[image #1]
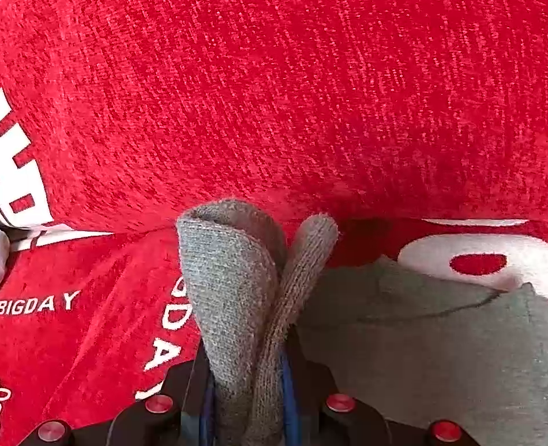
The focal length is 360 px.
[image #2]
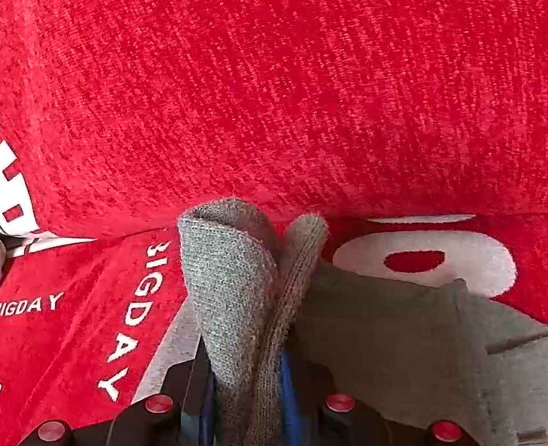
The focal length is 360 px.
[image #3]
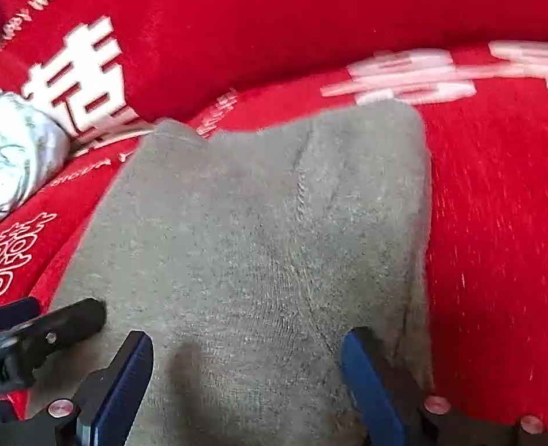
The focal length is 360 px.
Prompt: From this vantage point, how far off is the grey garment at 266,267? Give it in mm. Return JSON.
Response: {"answer_mm": 139}

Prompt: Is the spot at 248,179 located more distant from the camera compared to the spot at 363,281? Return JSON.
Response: {"answer": true}

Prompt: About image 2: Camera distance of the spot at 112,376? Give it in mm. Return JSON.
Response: {"answer_mm": 283}

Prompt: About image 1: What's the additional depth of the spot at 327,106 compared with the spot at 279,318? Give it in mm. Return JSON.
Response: {"answer_mm": 75}

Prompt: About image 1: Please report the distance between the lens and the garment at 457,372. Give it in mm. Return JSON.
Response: {"answer_mm": 181}

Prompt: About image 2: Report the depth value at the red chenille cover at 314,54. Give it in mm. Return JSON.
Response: {"answer_mm": 163}

